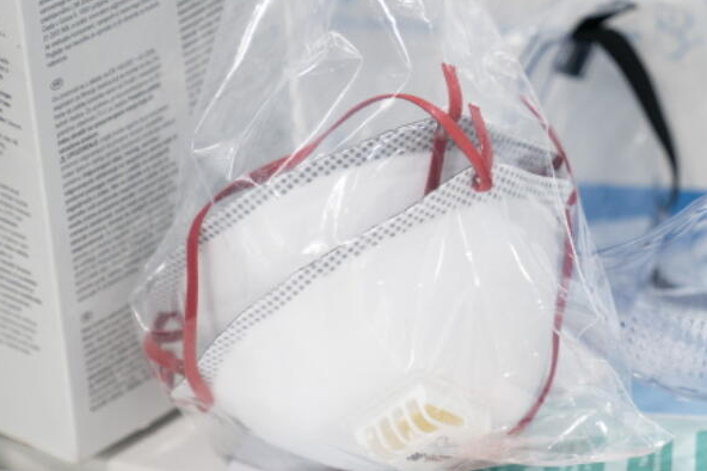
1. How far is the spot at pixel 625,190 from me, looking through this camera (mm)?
829 mm
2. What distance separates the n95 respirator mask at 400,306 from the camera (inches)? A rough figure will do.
25 in
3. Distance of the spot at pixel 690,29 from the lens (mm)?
797 mm
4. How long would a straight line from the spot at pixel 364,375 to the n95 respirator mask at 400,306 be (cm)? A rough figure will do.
2 cm
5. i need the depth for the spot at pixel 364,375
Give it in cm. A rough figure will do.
64 cm
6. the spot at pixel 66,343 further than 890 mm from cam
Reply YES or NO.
NO
